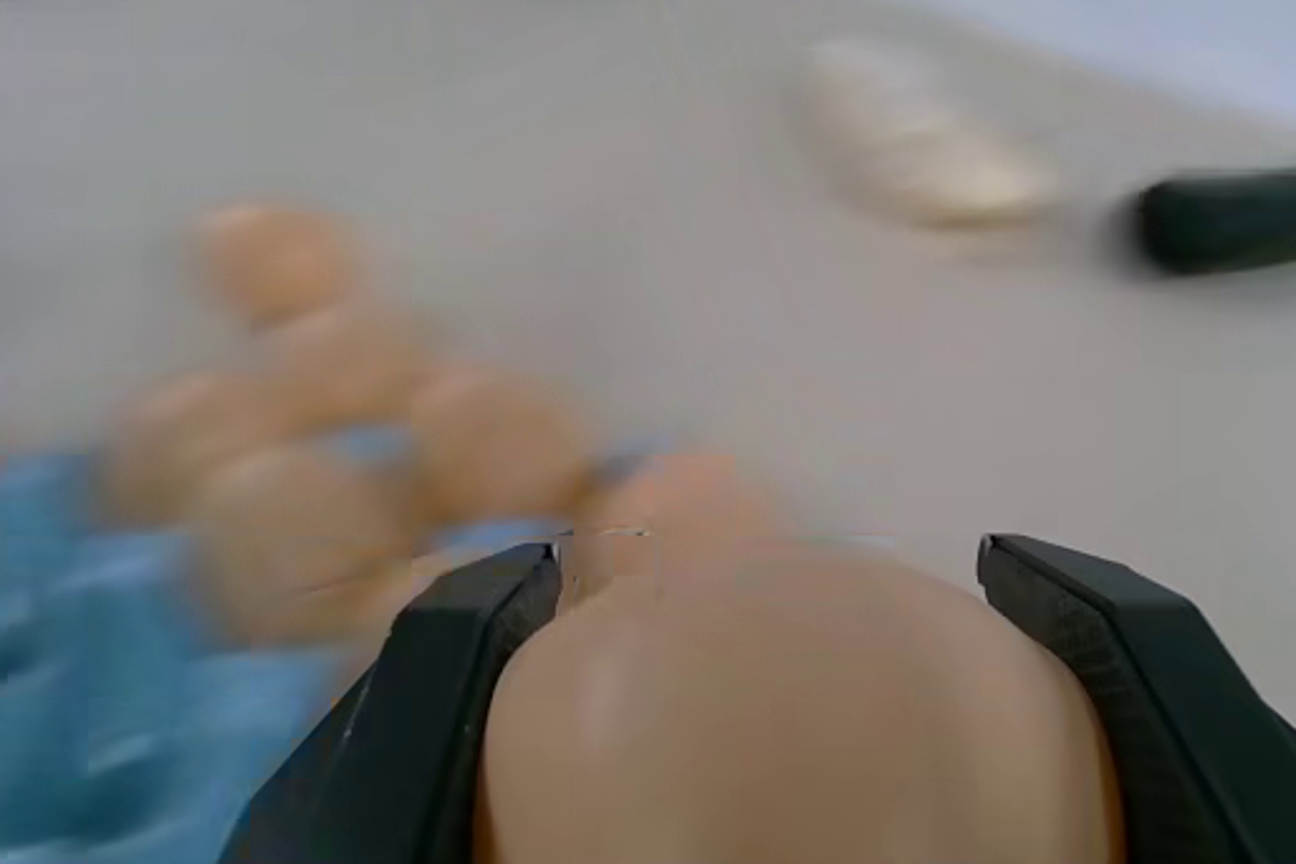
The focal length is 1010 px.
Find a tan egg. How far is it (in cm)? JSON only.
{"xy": [198, 420], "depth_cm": 20.7}
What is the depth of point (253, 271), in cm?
29.5
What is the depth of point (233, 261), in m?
0.296
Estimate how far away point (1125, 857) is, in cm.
6.6
